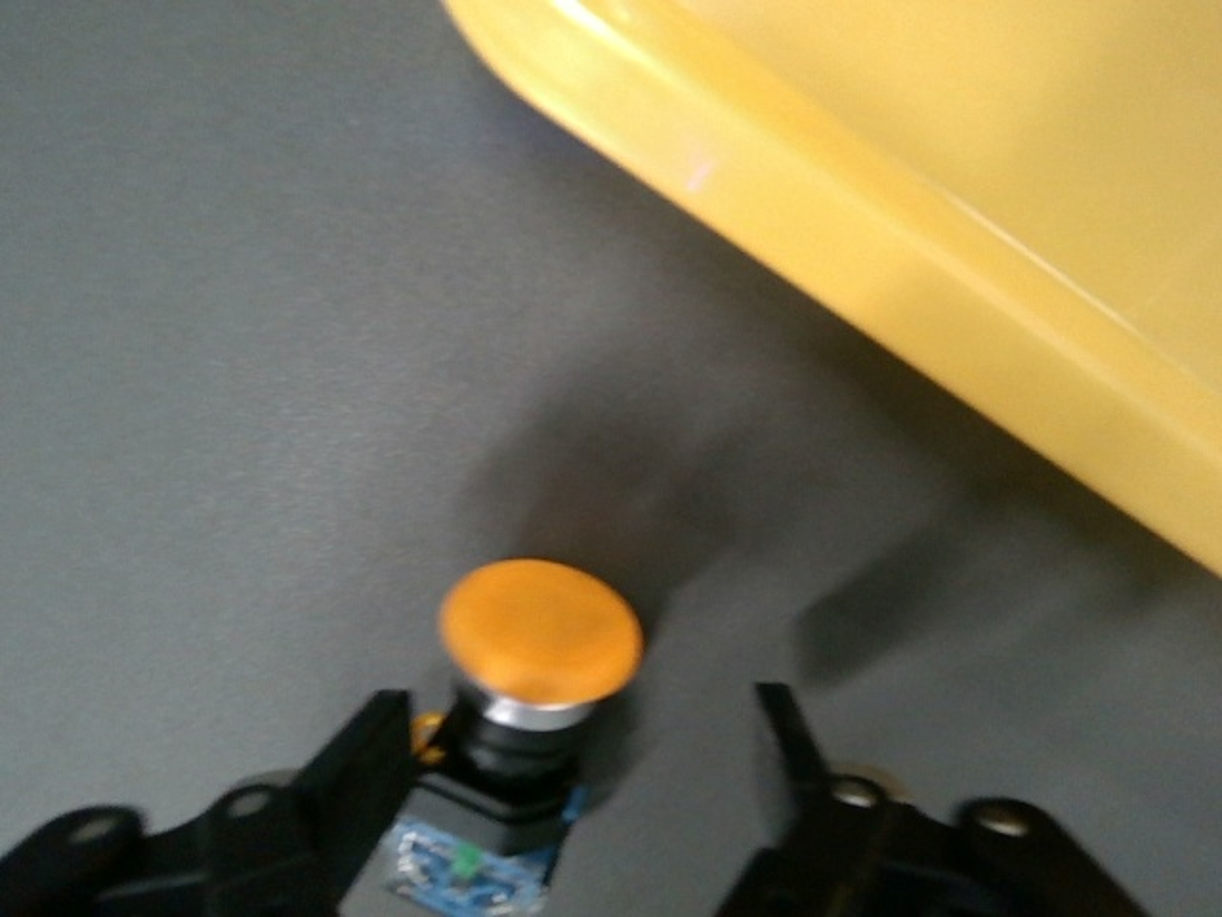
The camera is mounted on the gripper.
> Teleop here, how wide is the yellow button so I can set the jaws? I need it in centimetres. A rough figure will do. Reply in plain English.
The estimated width of the yellow button is 4 centimetres.
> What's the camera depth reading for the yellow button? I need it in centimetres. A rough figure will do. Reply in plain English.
The distance between the camera and the yellow button comes out to 14 centimetres.
